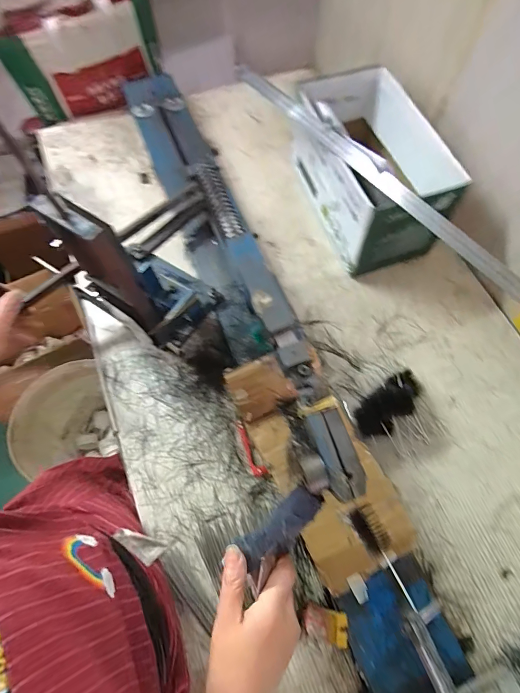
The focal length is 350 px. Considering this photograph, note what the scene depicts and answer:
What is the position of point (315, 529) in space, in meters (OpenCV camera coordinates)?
(0.062, 0.205, 0.375)

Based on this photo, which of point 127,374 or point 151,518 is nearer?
point 151,518

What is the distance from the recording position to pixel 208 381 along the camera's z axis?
1.670ft

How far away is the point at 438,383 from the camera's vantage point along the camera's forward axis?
493 mm

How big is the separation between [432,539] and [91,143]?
0.89 meters

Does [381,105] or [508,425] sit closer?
[508,425]

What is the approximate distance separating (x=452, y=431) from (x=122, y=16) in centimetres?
92.0

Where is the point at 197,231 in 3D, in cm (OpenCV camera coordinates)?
(-9.6, -17.7, 57.6)

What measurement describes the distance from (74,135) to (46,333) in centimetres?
69.0

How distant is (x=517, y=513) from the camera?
0.41m

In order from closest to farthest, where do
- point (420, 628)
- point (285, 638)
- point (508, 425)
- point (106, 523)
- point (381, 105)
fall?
point (420, 628)
point (285, 638)
point (106, 523)
point (508, 425)
point (381, 105)

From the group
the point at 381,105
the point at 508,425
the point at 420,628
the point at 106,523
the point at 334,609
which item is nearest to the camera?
the point at 420,628

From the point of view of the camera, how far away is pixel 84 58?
736 mm

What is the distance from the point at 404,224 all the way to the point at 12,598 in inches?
21.51

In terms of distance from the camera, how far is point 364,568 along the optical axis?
1.161 feet

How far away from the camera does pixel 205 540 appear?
16.45 inches

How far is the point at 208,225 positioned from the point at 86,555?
0.47 m

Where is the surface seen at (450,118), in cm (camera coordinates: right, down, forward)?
(29.3, -34.7, 55.4)

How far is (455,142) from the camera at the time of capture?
0.56 m

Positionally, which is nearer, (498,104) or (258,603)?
(258,603)

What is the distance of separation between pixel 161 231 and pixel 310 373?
33.3cm

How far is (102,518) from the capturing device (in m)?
0.41

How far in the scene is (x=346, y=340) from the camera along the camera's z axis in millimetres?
530
